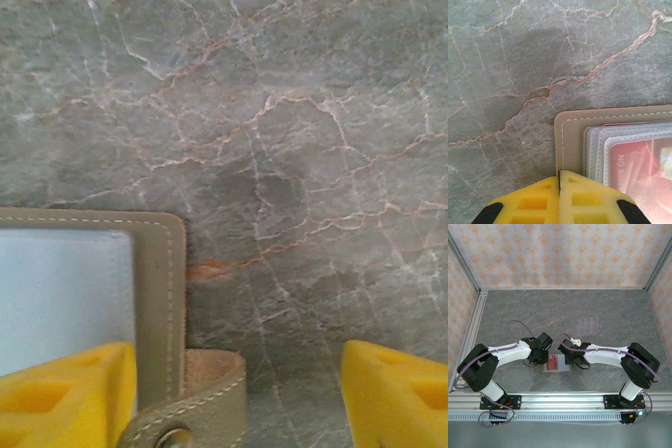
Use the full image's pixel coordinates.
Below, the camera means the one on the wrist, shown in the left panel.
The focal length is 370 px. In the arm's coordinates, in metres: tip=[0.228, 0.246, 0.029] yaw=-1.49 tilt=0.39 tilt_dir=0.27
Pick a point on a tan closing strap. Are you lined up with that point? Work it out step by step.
Tan closing strap: pixel (200, 406)
Spot straight below the gripper: (241, 338)
Gap right in the image: about -0.009 m
Gap up in the image: about -0.007 m
Image right, in the arm's axes = (cos(yaw), sin(yaw)) = (cos(-1.49), sin(-1.49)) = (0.081, -0.997)
Image up, in the arm's axes = (-sin(yaw), cos(yaw)) = (0.997, 0.081)
Move = gap right * image right + gap up * image up = -0.009 * (0.081, -0.997) + (-0.007) * (0.997, 0.081) = (-0.008, 0.008) m
Goal = tip + move = (0.228, 0.246) + (-0.008, 0.008) = (0.220, 0.254) m
Length of the move = sqrt((-0.008)^2 + 0.008^2) = 0.011 m
Lined up (within 0.02 m)? 0.011 < 0.02, so yes
